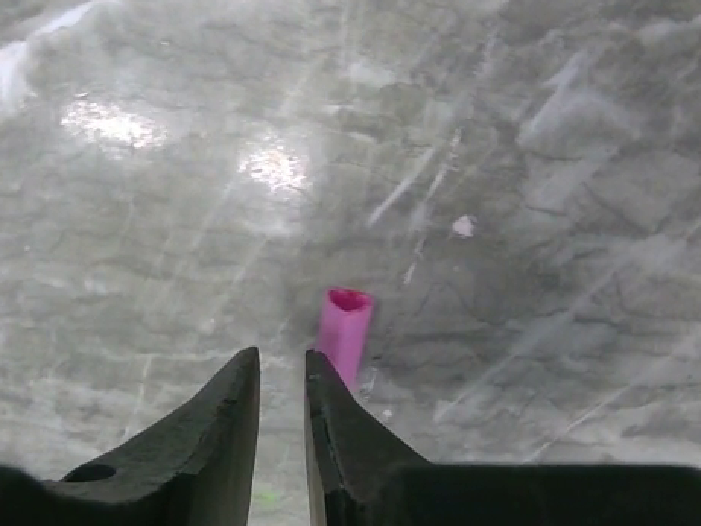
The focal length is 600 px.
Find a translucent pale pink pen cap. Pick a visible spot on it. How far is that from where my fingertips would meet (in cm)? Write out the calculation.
Where the fingertips would meet: pixel (278, 366), depth ≈ 14.9 cm
Translucent pale pink pen cap: pixel (347, 309), depth ≈ 16.2 cm
Ahead = object depth - fingertip depth = 16.2 - 14.9 = 1.3 cm
Right of the fingertips ≈ 1.8 cm
Down from the fingertips ≈ -1.4 cm
Total distance = sqrt(ahead^2 + right^2 + down^2) = sqrt(1.3^2 + 1.8^2 + (-1.4)^2) = 2.6 cm
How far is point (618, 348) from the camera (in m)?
0.15
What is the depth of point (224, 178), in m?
0.15
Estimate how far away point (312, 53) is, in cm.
13.6
